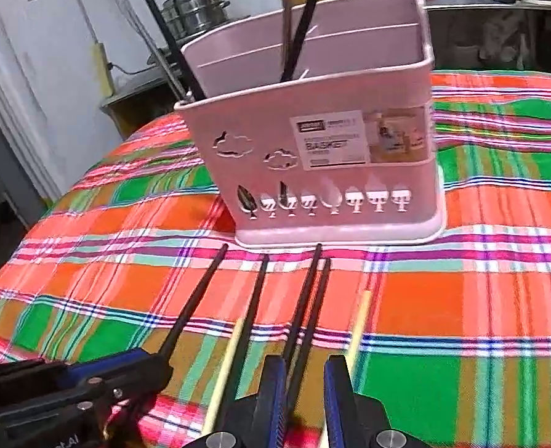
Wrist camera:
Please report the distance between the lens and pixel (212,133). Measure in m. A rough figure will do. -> 0.21 metres
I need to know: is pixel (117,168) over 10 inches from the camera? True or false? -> True
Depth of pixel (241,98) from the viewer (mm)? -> 192 millimetres
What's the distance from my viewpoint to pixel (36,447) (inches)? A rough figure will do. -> 4 inches
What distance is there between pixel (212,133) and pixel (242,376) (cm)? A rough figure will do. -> 14 centimetres
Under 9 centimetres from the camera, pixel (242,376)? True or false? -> False
